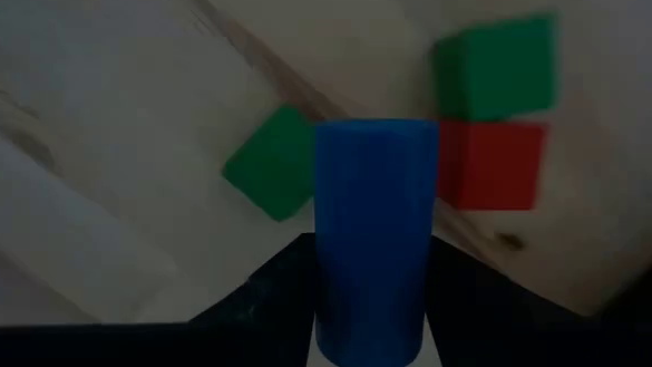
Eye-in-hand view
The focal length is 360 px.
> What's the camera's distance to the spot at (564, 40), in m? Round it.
0.14
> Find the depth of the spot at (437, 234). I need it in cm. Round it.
16
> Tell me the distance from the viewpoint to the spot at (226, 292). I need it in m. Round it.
0.16
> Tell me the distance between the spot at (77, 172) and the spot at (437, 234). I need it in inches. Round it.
6
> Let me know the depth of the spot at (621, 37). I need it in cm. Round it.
14
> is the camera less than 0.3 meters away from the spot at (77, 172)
Yes
